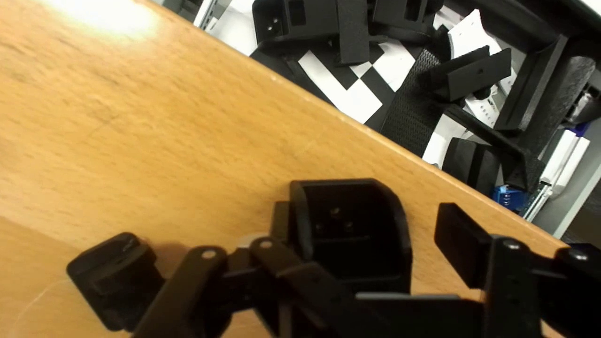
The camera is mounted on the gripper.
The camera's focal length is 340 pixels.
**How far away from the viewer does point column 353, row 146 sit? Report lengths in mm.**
169 mm

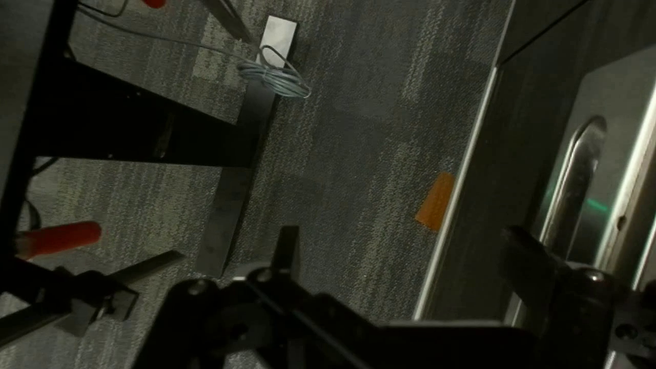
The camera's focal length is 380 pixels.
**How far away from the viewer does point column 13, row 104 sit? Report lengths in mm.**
177 mm

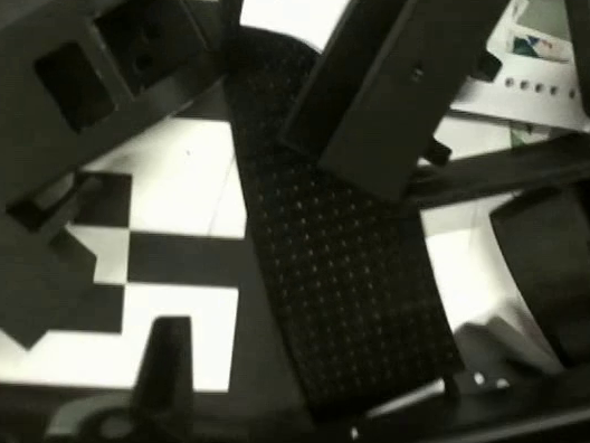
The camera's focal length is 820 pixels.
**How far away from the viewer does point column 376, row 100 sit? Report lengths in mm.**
252 mm

